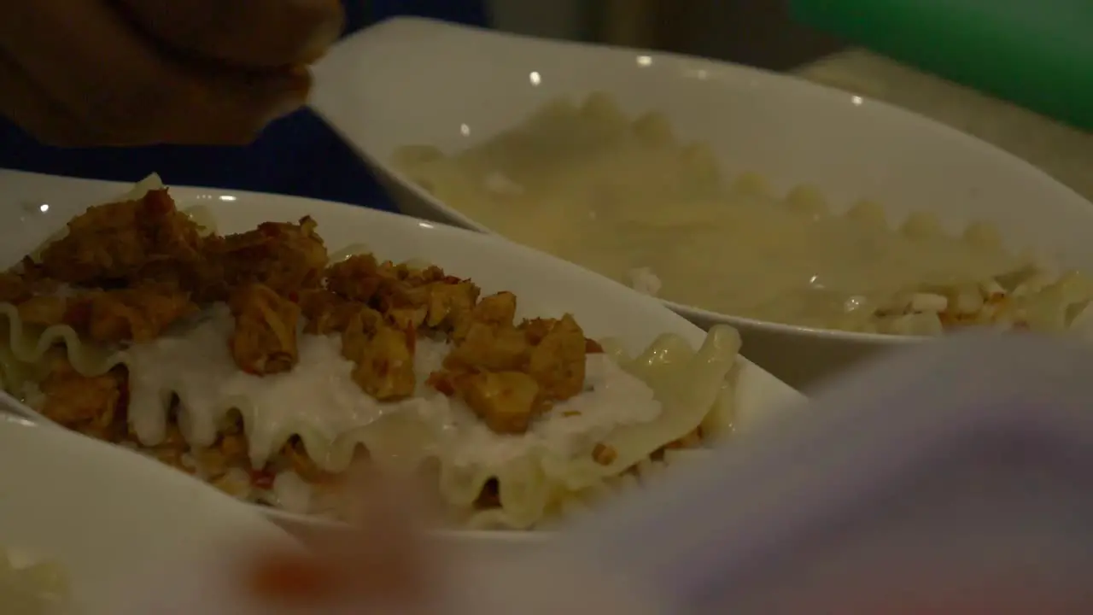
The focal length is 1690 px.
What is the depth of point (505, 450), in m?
0.370
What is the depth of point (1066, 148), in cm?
52.1
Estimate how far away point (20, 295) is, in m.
0.399
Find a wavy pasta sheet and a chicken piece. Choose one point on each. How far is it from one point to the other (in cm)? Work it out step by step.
Wavy pasta sheet: pixel (416, 417), depth ≈ 37.1 cm
Chicken piece: pixel (121, 241), depth ≈ 40.5 cm
Difference in the image plane ≈ 8.3 cm
Depth difference = 40.5 - 37.1 = 3.4 cm
Straight-line distance = sqrt(difference in the image plane^2 + depth difference^2) = sqrt(8.3^2 + 3.4^2) = 9.0 cm
